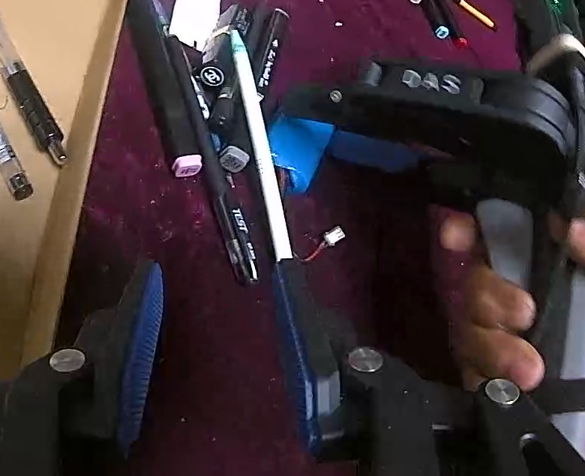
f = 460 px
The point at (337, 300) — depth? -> Approx. 24 cm
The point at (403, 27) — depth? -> Approx. 42 cm
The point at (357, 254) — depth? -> Approx. 26 cm
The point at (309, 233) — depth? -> Approx. 25 cm
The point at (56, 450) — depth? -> Approx. 6 cm
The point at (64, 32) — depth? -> Approx. 21 cm
